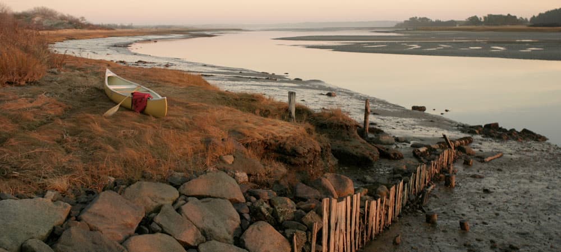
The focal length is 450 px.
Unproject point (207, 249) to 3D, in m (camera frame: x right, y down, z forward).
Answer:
(-1.07, 1.82, 6.64)

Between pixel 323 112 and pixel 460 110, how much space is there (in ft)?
30.9

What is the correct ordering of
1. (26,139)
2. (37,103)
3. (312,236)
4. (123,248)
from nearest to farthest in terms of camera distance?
1. (123,248)
2. (312,236)
3. (26,139)
4. (37,103)

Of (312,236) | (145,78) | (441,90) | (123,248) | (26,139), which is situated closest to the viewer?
(123,248)

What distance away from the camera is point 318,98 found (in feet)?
73.7

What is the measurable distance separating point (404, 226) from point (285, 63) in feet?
108

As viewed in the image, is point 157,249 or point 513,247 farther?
point 513,247

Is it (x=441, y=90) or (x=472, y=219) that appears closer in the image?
(x=472, y=219)

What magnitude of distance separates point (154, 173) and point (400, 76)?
86.6 feet

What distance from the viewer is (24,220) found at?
602 cm

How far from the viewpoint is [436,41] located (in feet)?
221

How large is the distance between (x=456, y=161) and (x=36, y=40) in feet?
51.4

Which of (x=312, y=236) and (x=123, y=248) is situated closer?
(x=123, y=248)

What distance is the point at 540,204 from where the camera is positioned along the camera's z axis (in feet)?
33.4

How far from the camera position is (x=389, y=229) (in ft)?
29.8

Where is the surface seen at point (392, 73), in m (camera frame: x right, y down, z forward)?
(8.33, -3.89, 33.44)

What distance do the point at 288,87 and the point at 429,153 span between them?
43.6ft

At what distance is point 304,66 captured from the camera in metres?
38.0

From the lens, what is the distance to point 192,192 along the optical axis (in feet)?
25.4

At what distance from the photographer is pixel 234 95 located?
15.3 m

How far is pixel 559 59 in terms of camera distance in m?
40.0

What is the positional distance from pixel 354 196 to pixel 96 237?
162 inches

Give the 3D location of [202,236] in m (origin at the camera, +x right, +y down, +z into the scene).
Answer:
(-1.20, 1.69, 6.89)
